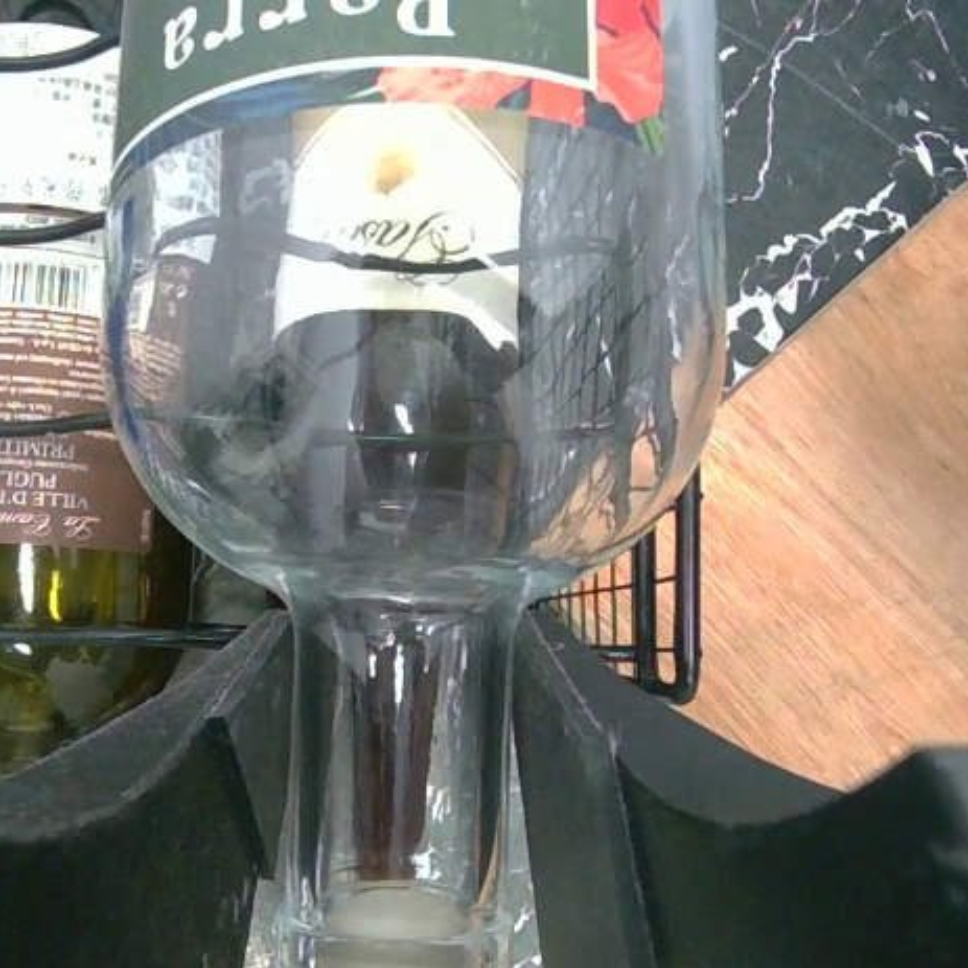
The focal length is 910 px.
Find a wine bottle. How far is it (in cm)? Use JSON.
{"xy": [406, 314], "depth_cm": 10.1}
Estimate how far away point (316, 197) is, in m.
0.102
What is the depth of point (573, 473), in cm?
11.0
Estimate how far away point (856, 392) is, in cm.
30.5
